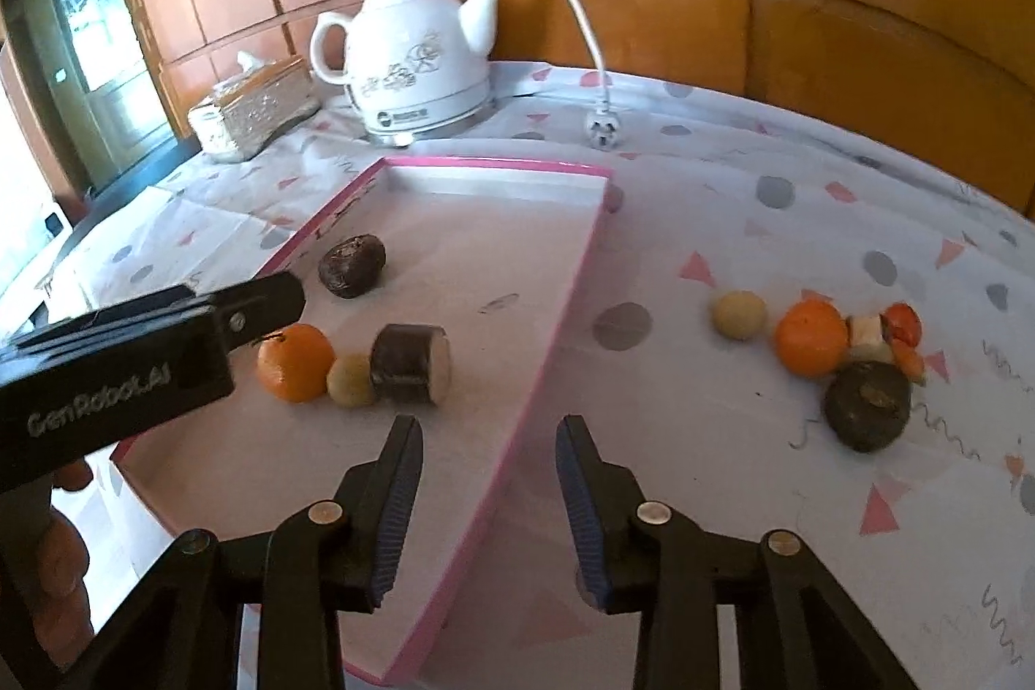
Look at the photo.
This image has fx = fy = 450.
Prompt: To move the tan round fruit at pixel column 739, row 313 onto the spot of the dark fruit at pixel column 349, row 270 by the shortest path, which way does it go in the image, right or left?
Response: left

Prompt: Which direction should the tan round fruit at pixel column 739, row 313 be nudged, right or left, to bring it sideways toward the dark fruit at pixel column 349, row 270 in the picture?
Response: left

